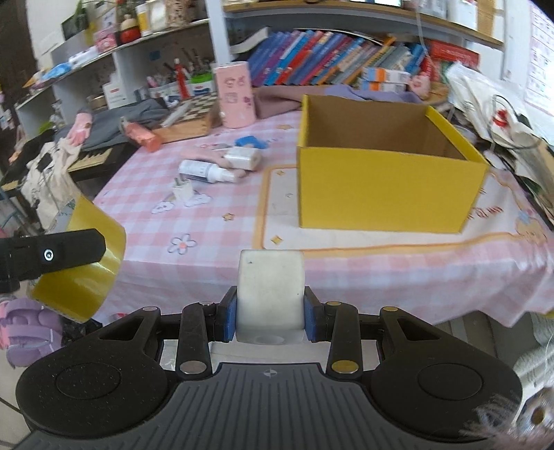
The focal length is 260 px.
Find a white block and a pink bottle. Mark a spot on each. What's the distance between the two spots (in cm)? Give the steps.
White block: at (271, 287), depth: about 12.6 cm
Pink bottle: at (142, 137), depth: about 54.7 cm
Difference in the image plane: about 40.2 cm
Depth difference = 54.7 - 12.6 = 42.1 cm
Distance = sqrt(difference in the image plane^2 + depth difference^2) = sqrt(40.2^2 + 42.1^2) = 58.2 cm
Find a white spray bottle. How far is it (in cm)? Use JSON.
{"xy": [204, 170], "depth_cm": 41.5}
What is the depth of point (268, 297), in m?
0.124
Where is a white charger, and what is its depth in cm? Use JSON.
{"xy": [242, 158], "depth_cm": 42.2}
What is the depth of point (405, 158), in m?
0.239
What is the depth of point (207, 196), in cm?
41.0
